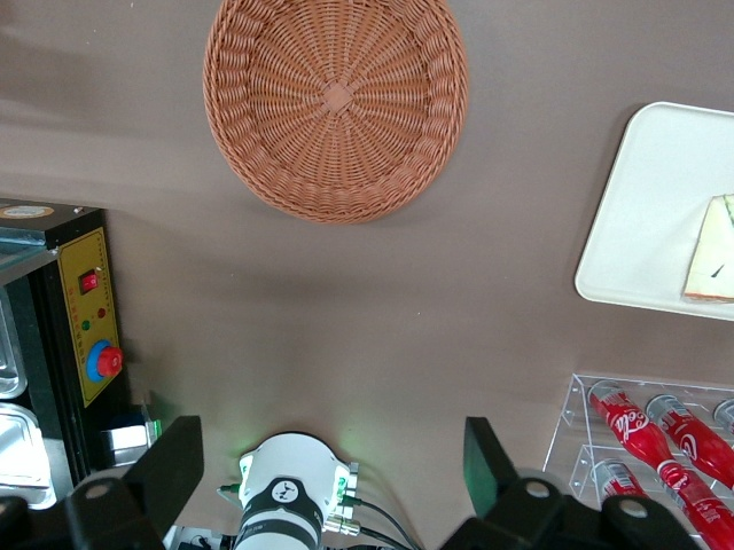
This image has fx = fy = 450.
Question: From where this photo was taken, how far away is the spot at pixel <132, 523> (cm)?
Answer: 8.9 centimetres, roughly.

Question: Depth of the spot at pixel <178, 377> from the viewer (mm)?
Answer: I'd say 711 millimetres.

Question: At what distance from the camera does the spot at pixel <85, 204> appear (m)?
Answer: Around 0.604 metres.

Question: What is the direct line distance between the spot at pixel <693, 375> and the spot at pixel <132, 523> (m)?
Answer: About 0.810 metres apart.

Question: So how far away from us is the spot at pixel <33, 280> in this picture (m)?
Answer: 0.500 metres or so.

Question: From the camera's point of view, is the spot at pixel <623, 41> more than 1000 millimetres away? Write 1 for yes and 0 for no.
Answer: 0

